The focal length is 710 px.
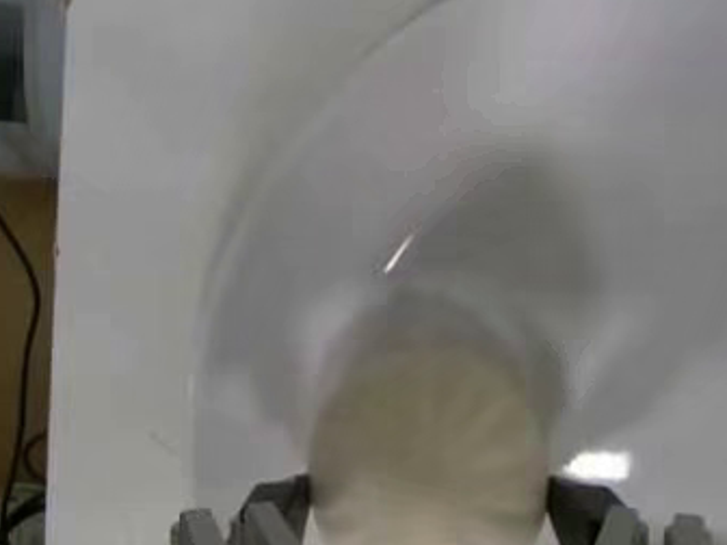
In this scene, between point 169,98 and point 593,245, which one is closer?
point 593,245

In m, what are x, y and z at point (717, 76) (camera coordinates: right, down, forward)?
(0.111, -0.061, 0.220)

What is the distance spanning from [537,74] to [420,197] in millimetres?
53

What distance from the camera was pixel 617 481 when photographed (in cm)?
23.7

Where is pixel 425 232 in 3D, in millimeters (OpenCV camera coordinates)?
(21, -13, 239)

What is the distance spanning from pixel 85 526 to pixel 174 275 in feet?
0.338

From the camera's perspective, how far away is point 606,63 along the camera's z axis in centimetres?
22.3

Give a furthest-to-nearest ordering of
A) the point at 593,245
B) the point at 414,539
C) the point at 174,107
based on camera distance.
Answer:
the point at 174,107
the point at 593,245
the point at 414,539

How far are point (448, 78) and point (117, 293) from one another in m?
0.140

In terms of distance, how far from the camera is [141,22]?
0.846 feet

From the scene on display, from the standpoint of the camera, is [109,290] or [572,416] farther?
[109,290]

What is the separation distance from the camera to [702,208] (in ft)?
0.748

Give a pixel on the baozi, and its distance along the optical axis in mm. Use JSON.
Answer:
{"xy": [427, 444], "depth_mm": 220}

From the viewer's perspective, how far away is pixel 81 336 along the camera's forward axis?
0.870 feet

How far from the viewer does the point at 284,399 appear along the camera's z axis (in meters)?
0.244

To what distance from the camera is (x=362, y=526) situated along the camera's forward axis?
0.705 ft

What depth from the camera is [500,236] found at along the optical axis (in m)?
0.237

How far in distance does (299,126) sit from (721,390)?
0.170m
